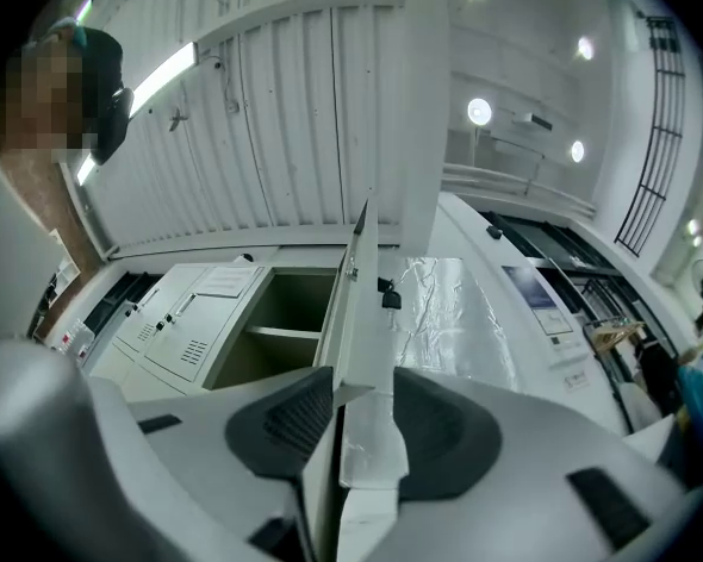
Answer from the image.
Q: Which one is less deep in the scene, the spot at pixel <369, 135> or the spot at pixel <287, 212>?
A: The spot at pixel <369, 135>
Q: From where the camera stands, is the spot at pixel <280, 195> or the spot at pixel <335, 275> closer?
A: The spot at pixel <335, 275>
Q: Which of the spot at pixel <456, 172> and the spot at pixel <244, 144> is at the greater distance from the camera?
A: The spot at pixel <456, 172>
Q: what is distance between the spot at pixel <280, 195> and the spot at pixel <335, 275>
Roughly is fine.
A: 53 in
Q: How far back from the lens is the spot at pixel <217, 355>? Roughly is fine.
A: 14 in
